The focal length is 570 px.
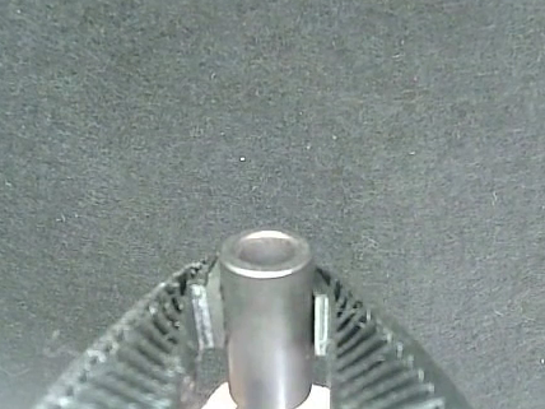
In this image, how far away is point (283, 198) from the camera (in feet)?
0.653

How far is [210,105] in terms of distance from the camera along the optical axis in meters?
0.185

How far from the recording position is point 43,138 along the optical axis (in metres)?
0.194

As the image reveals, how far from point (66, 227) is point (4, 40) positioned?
66 mm

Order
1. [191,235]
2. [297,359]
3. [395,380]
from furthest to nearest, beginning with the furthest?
[191,235] → [297,359] → [395,380]

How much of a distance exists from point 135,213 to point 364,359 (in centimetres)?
12.6

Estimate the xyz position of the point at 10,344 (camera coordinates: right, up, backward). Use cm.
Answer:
(-10.5, -5.6, -23.8)

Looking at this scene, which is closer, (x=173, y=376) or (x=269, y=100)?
(x=173, y=376)

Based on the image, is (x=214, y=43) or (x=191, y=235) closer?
(x=214, y=43)

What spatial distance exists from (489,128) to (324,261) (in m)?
0.074

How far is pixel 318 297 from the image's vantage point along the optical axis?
122 mm

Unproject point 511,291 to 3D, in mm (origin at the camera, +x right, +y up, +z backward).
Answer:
(89, -32, -211)

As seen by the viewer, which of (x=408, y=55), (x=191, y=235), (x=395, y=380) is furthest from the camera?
(x=191, y=235)

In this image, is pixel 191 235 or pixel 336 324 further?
pixel 191 235

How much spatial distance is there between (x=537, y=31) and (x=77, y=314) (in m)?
0.191

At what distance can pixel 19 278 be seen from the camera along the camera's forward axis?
0.222 metres

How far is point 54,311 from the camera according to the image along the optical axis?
0.228 meters

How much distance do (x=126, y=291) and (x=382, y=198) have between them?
0.103m

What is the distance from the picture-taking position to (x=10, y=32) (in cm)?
17.9

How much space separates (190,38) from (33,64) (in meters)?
0.050

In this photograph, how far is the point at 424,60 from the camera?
17.4 centimetres

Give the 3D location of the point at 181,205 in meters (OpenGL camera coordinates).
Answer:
(-0.032, 0.000, -0.203)

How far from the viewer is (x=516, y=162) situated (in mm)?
188
